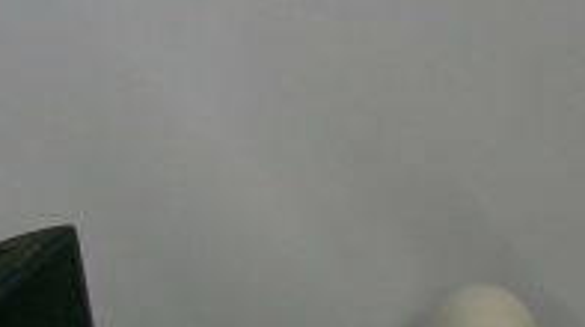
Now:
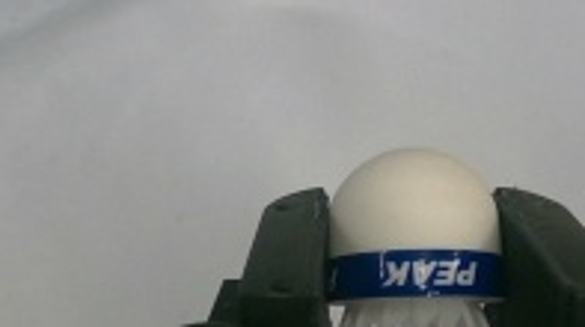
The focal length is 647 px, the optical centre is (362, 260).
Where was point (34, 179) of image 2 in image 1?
out of view
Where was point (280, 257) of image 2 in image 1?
on the gripper
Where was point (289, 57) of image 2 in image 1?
out of view
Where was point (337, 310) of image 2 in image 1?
moved
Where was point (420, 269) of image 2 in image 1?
moved
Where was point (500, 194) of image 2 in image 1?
on the gripper
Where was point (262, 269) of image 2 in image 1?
on the gripper
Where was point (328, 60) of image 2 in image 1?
out of view
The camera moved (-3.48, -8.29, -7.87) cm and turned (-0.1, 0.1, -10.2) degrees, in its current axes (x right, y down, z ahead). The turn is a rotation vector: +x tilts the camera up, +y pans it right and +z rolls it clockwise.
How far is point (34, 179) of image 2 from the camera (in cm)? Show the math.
In image 1: out of view, so can't triangulate
Estimated depth: about 24.7 cm
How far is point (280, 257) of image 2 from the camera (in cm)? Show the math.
In image 1: it moves with the camera, so can't triangulate
Estimated depth: about 9.2 cm
